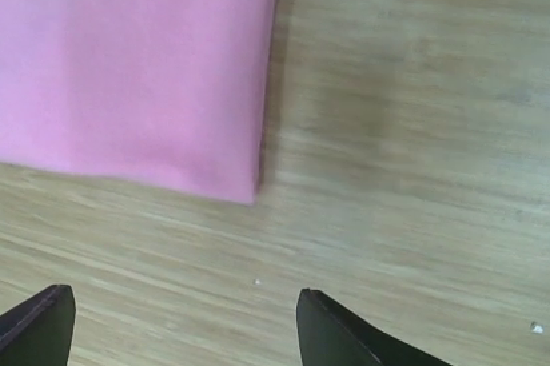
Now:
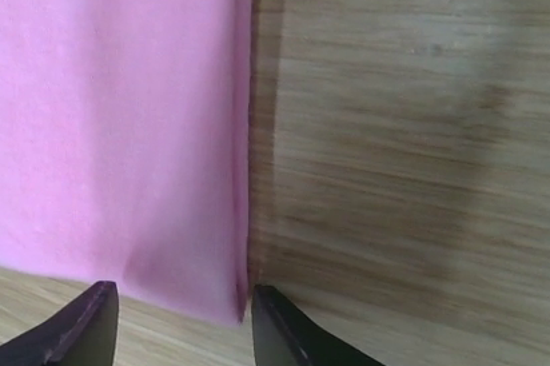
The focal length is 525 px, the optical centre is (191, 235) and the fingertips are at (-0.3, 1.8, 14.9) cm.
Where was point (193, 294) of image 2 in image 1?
[219, 182]
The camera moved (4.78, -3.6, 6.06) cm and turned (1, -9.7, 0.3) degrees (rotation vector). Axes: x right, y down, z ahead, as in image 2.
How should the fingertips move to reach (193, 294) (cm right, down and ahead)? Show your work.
In image 1: (219, 182)
Lens distortion: small
With the camera's turn undone = (219, 182) rotated by (-1, 9.7, -0.3) degrees = (309, 190)
Disparity in x = 309 - 193 = 116 px
Pixels from centre = 309 - 191 = 118 px
Depth = (focal length * move right - pixels from centre * move ahead) / disparity = (525 * 4.78 - 118 * 6.06) / 116 = (2509.5 - 715.08) / 116 = 1794.42 / 116 = 15.5 cm
Right of the camera = (x - centre x) * depth / focal length = (193 - 191) * 15.5 / 525 = 0.1 cm
Down from the camera = (y - centre y) * depth / focal length = (294 - 235) * 15.5 / 525 = 1.7 cm
From the fingertips = (right, down, depth) - fingertips = (0.1, 1.7, 15.5) - (-0.3, 1.8, 14.9) = (0.4, -0.1, 0.6) cm
Would the fingertips close on that exact spot? yes
